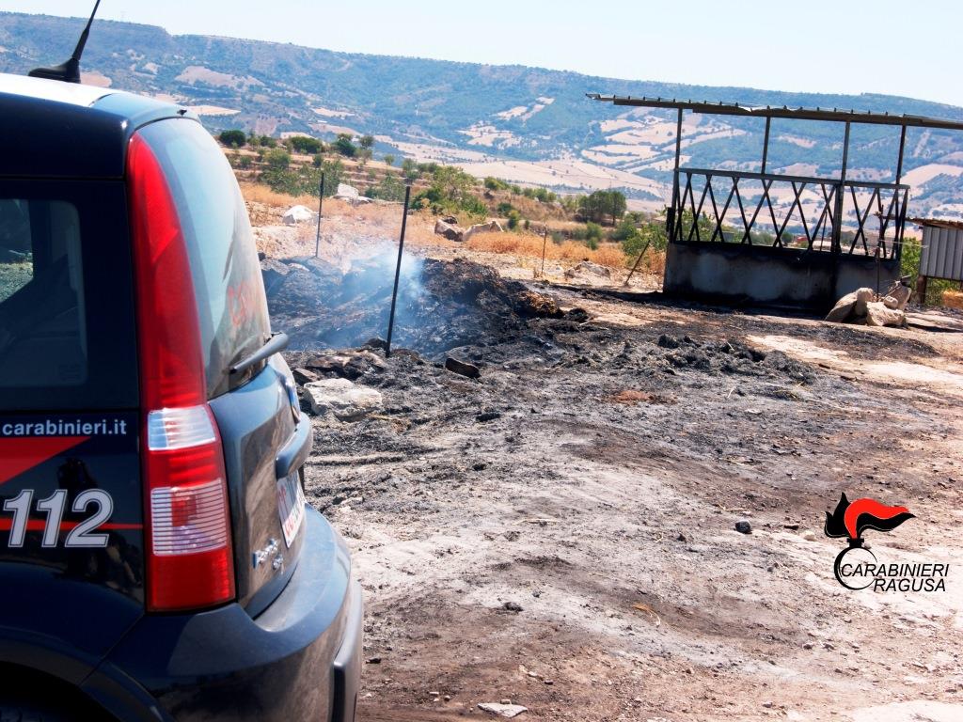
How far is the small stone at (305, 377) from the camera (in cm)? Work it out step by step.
Opposite edges: (293, 376), (319, 376)
Physical size ~ 23.8 cm
Size in pixels = 319 - 293 = 26 px
Focal length ~ 1040 px
Depth = focal length * physical size / size in pixels = 1040 * 23.8 / 26 = 952.0 cm
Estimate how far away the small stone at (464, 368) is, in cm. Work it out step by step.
Opposite edges: (444, 362), (480, 374)
Physical size ~ 39.8 cm
Size in pixels = sqrt((480 - 444)**2 + (374 - 362)**2) = 38 px
Depth = focal length * physical size / size in pixels = 1040 * 39.8 / 38 = 1089.3 cm
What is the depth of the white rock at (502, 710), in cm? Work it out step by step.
Opposite edges: (478, 707), (527, 709)
Physical size ~ 19.4 cm
Size in pixels = sqrt((527 - 478)**2 + (709 - 707)**2) = 49 px
Depth = focal length * physical size / size in pixels = 1040 * 19.4 / 49 = 411.8 cm
